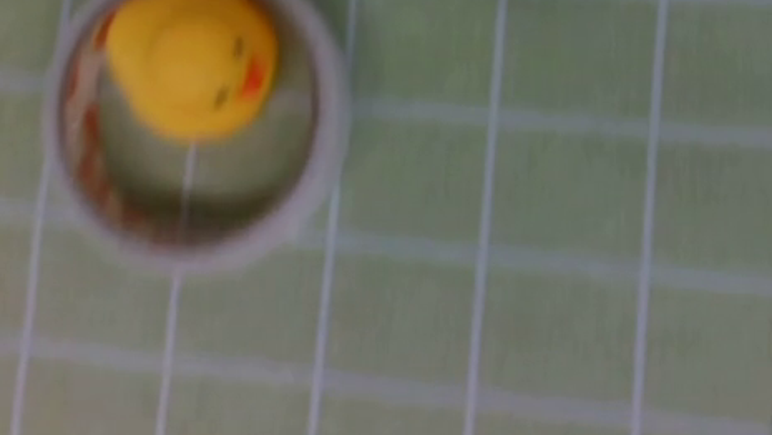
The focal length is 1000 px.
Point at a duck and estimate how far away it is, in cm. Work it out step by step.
Location: (190, 42)
Opposite edges: (107, 58), (278, 58)
Apparent size = 278 - 107 = 171 px
Physical size ≈ 5.1 cm
Distance = focal length * physical size / apparent size = 1000 * 5.1 / 171 = 29.8 cm
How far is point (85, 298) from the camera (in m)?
0.32
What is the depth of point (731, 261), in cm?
29.1
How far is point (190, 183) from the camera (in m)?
0.32
